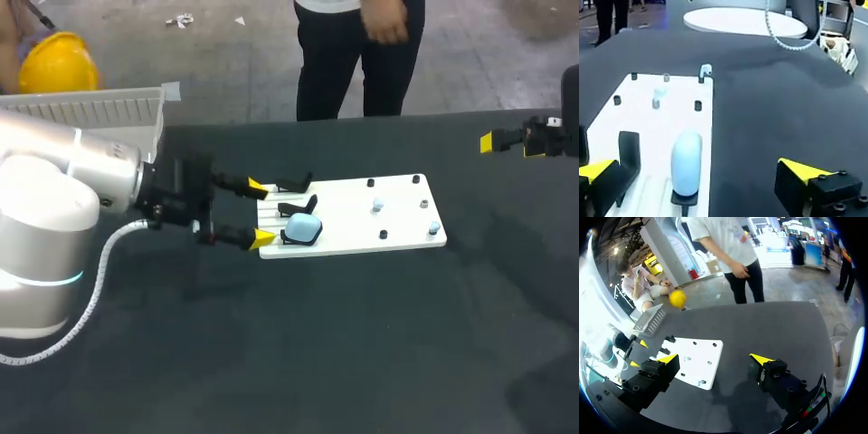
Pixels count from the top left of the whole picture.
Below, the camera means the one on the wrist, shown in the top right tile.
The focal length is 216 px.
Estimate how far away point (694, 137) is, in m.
0.164
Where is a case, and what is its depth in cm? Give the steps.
Pixel: (686, 162)
Edges: (670, 165), (701, 166)
Apparent size = √((701 − 670)² + (166 − 165)²) = 31 px
Actual size ≈ 2.3 cm
Distance from the camera = focal length × actual size / apparent size = 216 × 2.3 / 31 = 16.0 cm
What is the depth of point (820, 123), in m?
0.273
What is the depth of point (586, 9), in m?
4.815
